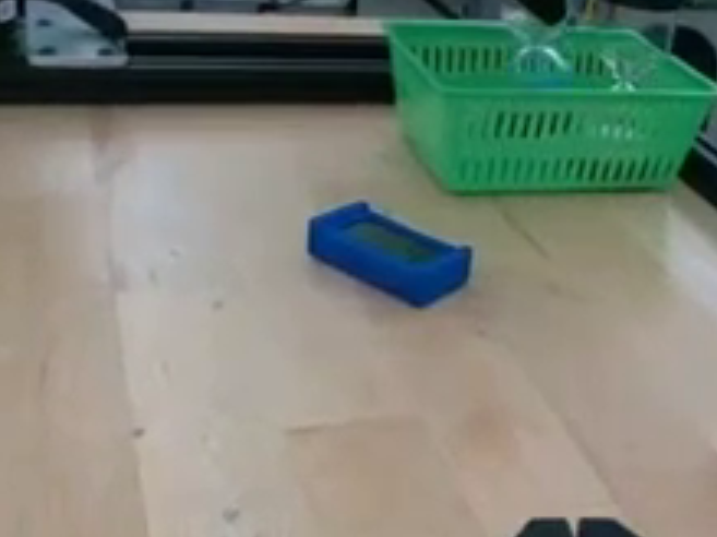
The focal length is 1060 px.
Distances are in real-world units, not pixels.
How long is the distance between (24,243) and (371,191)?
16.3cm

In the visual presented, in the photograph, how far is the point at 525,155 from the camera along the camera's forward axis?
1.725 ft

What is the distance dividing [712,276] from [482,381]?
0.486 ft

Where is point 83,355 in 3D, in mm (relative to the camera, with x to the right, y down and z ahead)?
(-95, 31, 381)

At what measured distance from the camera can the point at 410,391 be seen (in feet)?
1.221

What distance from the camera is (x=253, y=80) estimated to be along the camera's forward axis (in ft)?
2.031

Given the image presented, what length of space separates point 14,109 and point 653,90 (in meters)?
0.331

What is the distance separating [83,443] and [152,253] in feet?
0.434

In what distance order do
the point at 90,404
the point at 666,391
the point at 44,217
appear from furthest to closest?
the point at 44,217 > the point at 666,391 > the point at 90,404

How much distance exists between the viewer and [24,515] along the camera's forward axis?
0.305m

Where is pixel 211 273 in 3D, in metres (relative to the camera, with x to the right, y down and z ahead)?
(-0.058, 0.003, 0.439)

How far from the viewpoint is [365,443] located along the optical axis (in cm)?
34.3

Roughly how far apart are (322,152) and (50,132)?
13.7cm

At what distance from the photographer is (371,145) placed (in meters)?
0.581

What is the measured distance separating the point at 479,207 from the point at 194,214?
13.5 centimetres

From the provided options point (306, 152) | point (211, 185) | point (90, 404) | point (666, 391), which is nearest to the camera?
point (90, 404)

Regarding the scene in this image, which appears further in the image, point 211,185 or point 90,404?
point 211,185

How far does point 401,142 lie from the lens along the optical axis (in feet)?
1.933

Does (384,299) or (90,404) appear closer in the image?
(90,404)

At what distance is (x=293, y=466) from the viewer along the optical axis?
33.1cm

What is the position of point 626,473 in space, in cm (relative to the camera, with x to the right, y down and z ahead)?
(8.8, 6.7, 33.8)

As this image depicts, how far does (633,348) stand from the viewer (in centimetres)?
40.7
